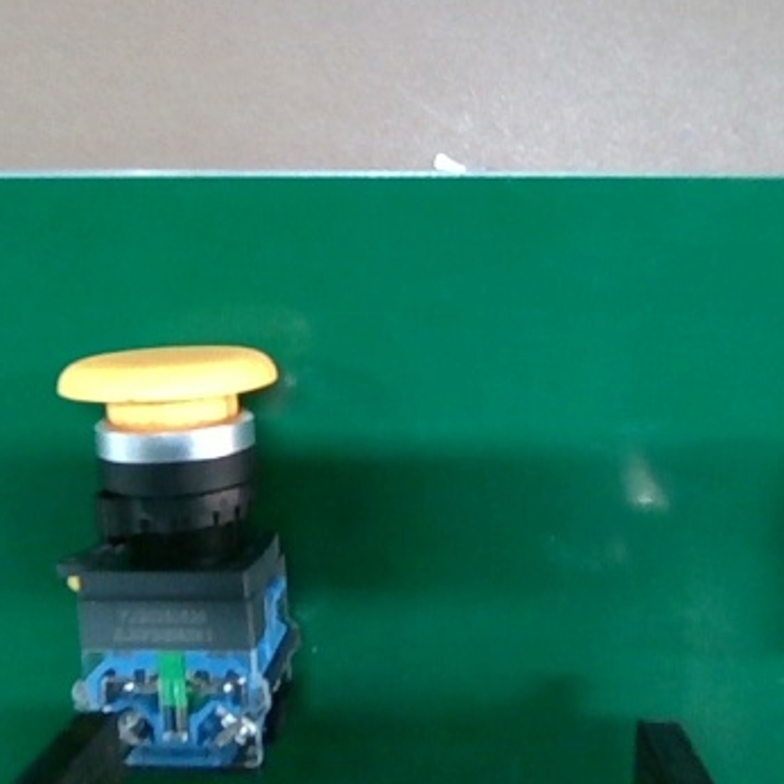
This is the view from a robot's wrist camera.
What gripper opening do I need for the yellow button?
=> 1.6cm
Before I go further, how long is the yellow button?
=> 3.8cm
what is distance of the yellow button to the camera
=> 15.7cm
